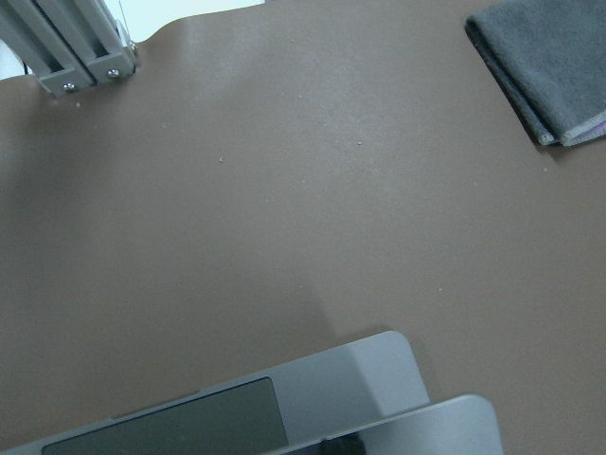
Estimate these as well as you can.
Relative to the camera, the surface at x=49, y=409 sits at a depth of 0.263 meters.
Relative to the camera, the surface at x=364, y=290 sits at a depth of 0.281 meters.
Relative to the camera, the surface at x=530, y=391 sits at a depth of 0.259 meters.
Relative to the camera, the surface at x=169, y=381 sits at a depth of 0.267 meters.
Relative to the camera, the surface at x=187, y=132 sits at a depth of 0.320 meters.
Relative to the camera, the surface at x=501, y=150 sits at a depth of 0.308 meters.
